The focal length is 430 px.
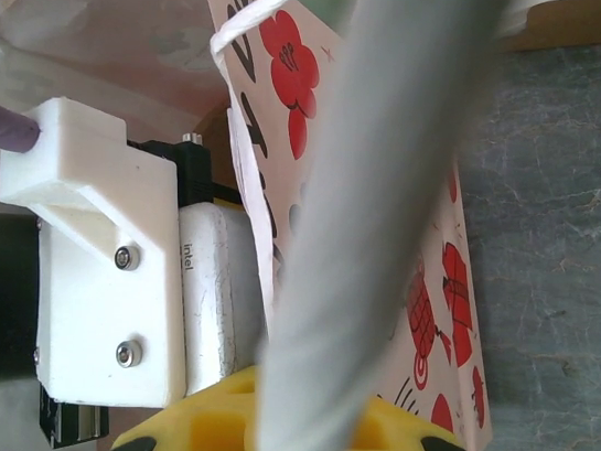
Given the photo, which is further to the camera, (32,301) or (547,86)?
(547,86)

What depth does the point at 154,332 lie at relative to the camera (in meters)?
0.087

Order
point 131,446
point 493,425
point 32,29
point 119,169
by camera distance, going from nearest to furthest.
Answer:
point 131,446, point 119,169, point 32,29, point 493,425

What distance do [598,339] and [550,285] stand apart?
4.5cm

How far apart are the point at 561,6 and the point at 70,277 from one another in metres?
0.375

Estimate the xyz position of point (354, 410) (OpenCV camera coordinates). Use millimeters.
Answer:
(9, 31, 72)

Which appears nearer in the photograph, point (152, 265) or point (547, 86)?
point (152, 265)

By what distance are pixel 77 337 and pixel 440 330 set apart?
0.570ft

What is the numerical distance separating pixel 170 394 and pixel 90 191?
0.139 feet

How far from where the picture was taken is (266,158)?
0.094 metres

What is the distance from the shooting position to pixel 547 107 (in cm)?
35.9

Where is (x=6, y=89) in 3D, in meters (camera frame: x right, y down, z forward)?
(-0.115, -0.053, 0.164)

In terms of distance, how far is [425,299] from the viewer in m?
0.207

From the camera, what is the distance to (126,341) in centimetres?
8.6

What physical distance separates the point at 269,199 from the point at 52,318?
0.063 metres

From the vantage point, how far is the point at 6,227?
130 millimetres

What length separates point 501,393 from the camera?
0.320m

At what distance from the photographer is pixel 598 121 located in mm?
339

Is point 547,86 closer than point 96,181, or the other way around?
point 96,181

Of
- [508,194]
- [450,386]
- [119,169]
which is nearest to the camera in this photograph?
[119,169]

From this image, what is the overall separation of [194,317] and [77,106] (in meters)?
0.046

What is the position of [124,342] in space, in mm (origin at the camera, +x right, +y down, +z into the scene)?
(-36, 24, 86)

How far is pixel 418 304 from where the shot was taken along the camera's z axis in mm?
198
